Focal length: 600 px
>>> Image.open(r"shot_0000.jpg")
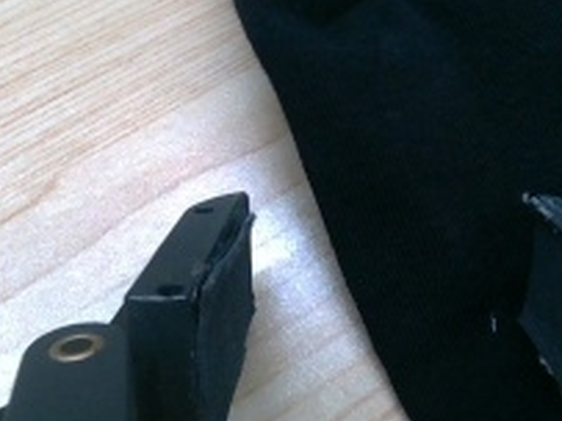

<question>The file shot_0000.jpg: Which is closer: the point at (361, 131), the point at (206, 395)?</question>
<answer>the point at (206, 395)</answer>
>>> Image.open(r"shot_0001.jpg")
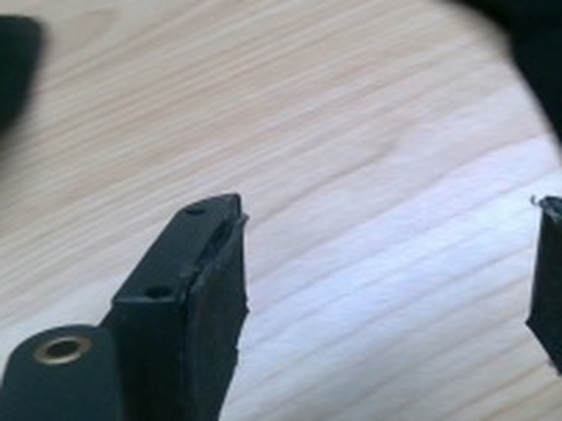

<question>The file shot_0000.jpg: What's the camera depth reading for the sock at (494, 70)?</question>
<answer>0.103 m</answer>
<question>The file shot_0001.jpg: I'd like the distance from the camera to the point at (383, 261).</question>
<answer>0.146 m</answer>
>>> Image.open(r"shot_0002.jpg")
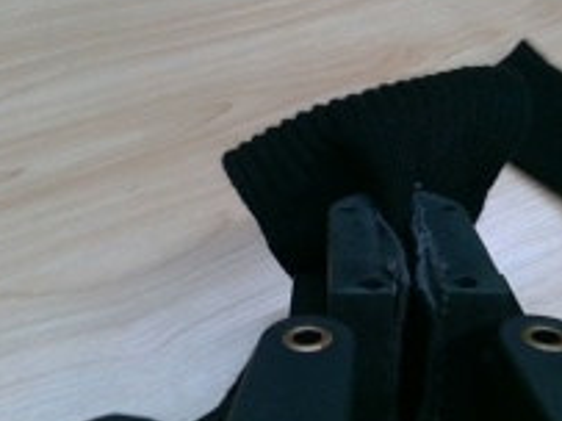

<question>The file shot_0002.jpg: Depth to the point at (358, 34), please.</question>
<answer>0.332 m</answer>
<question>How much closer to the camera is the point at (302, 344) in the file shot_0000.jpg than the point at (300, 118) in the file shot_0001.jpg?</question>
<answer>0.067 m</answer>
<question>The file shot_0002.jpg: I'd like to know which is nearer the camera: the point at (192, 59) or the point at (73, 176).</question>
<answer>the point at (73, 176)</answer>
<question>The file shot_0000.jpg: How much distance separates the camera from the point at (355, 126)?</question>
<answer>0.103 m</answer>
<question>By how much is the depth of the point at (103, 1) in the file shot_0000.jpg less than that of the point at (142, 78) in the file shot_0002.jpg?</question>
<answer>0.161 m</answer>
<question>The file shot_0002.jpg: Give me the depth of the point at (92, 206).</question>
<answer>0.264 m</answer>
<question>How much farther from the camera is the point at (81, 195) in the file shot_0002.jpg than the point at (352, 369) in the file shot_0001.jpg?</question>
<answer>0.135 m</answer>
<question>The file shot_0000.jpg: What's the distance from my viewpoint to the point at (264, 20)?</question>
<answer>0.133 m</answer>
